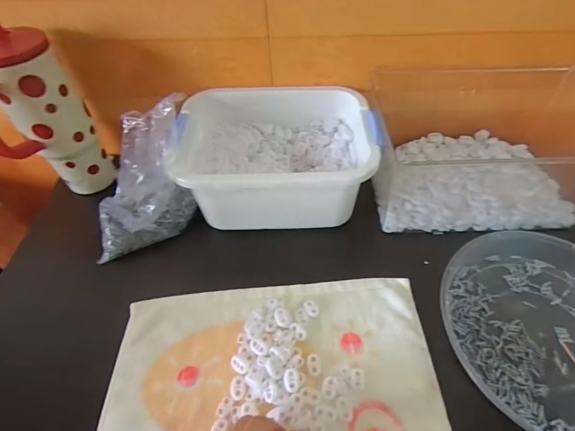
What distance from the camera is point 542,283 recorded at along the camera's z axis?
0.405m

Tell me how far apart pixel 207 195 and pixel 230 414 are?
0.788ft

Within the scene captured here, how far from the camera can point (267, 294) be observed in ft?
1.353

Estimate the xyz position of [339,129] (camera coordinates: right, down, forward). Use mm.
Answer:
(79, -130, 502)

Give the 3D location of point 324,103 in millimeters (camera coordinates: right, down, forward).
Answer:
(57, -169, 502)

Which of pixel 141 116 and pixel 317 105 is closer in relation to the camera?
pixel 141 116

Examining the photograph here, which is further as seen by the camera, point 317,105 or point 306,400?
point 317,105

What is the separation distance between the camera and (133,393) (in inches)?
13.76

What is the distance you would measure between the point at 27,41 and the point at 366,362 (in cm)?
54.6

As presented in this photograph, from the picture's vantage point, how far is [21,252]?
48.0 centimetres

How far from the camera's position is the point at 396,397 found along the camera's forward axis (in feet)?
1.089

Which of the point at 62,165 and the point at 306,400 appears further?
the point at 62,165

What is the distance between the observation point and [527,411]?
12.56 inches

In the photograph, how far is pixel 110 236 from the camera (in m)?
0.456

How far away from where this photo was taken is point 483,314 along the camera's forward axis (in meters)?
0.384

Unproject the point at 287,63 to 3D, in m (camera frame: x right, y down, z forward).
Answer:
(0.000, -0.214, 0.474)

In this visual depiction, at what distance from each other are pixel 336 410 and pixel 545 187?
1.427 feet

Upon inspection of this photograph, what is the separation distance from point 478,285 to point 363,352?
17.4cm

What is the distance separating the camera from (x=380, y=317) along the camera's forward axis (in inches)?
15.21

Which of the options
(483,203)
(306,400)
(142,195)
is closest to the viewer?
(306,400)

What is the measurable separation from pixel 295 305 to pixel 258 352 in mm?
71

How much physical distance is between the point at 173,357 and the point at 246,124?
0.333 metres

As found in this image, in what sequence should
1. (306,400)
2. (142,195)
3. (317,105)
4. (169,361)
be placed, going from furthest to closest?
(317,105)
(142,195)
(169,361)
(306,400)
